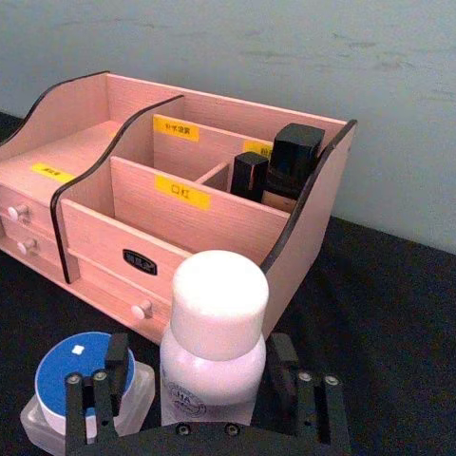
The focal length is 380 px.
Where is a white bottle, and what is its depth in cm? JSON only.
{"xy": [213, 344], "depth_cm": 12.9}
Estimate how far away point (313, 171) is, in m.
0.242
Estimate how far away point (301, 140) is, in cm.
24.1
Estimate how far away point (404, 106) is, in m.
0.356
